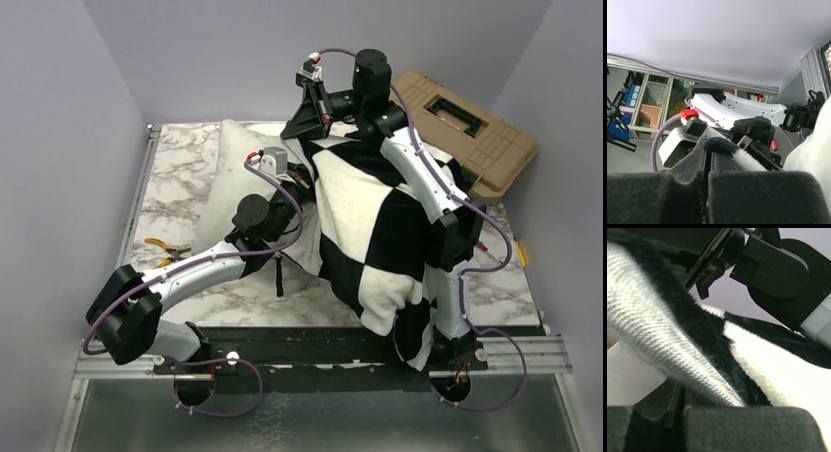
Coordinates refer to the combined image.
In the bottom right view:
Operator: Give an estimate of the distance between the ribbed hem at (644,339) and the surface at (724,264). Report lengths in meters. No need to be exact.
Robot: About 0.13 m.
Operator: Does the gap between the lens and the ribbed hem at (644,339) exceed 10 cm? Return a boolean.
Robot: False
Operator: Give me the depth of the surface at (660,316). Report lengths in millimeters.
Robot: About 68 mm.
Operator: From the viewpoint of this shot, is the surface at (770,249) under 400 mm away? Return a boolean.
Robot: True
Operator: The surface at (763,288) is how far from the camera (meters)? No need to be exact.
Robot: About 0.17 m.
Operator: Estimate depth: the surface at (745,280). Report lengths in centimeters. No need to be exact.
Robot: About 17 cm.
